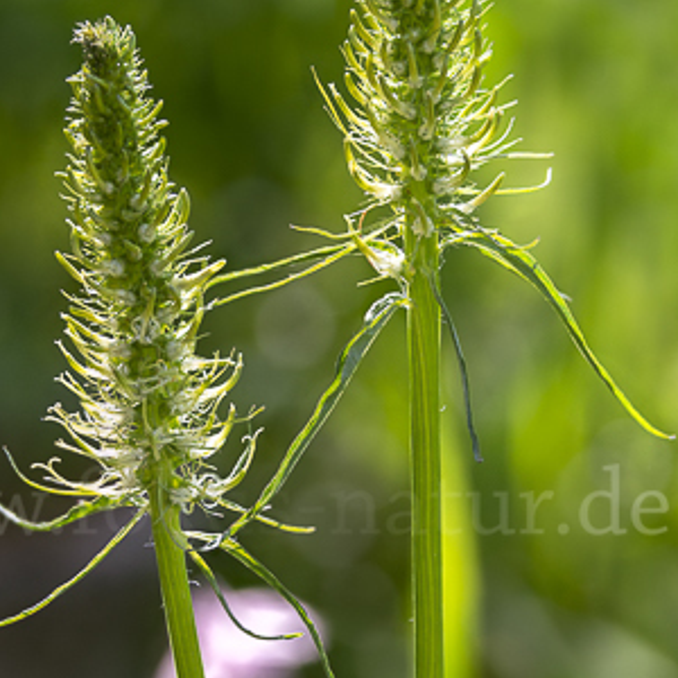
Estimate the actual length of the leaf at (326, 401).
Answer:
Approximately 3.7 centimetres
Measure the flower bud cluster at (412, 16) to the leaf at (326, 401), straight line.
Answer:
Approximately 4.9 centimetres
